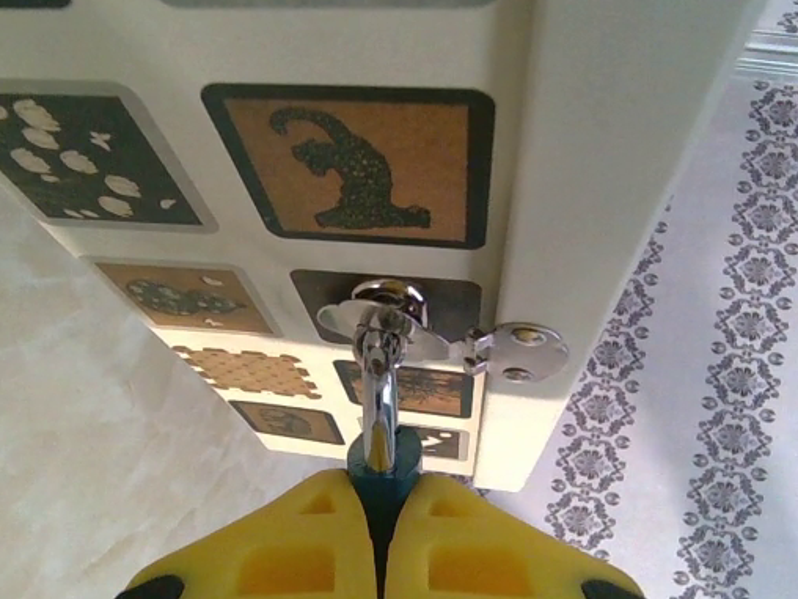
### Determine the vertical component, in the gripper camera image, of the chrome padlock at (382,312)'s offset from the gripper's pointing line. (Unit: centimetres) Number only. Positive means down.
-2.8

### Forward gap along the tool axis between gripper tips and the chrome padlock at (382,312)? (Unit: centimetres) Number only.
1.2

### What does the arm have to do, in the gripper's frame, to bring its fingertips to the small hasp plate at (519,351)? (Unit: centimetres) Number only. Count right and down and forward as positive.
+2.2, -2.0, +1.4

